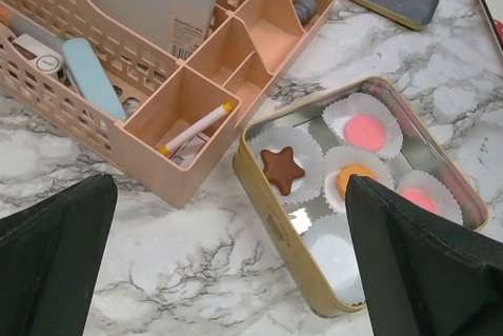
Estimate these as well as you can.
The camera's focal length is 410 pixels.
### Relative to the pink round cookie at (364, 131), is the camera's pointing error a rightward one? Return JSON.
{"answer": "no"}

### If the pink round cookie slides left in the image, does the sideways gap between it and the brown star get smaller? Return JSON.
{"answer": "yes"}

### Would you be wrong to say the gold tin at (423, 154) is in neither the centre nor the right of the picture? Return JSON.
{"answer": "yes"}

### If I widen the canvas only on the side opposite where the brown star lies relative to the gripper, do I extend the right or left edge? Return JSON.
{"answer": "left"}

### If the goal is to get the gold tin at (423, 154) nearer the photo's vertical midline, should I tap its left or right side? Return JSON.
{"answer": "right"}

